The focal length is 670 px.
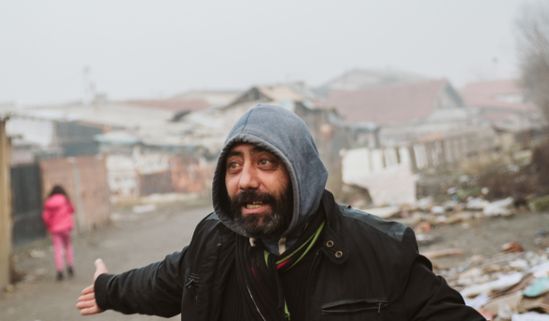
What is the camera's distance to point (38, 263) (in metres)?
12.5

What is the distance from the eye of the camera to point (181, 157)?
27257 mm

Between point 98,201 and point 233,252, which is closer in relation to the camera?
point 233,252

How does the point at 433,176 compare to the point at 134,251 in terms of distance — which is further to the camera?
the point at 433,176

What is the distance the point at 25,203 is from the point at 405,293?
14420mm

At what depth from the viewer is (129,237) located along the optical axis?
51.2 feet

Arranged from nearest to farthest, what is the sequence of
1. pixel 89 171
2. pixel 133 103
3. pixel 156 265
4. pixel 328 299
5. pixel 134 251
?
1. pixel 328 299
2. pixel 156 265
3. pixel 134 251
4. pixel 89 171
5. pixel 133 103

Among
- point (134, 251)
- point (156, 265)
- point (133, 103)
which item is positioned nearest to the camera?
point (156, 265)

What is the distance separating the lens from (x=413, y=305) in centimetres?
199

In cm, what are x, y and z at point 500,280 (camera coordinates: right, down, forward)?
(228, 121, 673)

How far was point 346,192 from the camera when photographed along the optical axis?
17.4 meters

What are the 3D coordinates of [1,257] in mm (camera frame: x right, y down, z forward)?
(-4203, 1487, 10200)

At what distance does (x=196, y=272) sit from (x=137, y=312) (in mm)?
514

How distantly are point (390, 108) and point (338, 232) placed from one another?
53.2m

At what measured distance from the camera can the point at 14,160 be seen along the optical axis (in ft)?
80.2

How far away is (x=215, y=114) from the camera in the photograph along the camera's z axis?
38.4 metres

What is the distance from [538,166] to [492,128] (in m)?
14.3

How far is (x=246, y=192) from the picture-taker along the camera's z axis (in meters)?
2.14

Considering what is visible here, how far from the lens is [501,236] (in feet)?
34.5

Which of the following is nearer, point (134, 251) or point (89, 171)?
point (134, 251)

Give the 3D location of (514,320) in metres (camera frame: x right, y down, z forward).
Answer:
(2.03, 1.35, 5.63)

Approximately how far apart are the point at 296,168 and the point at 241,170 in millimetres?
207

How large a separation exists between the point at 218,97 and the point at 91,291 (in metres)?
59.4
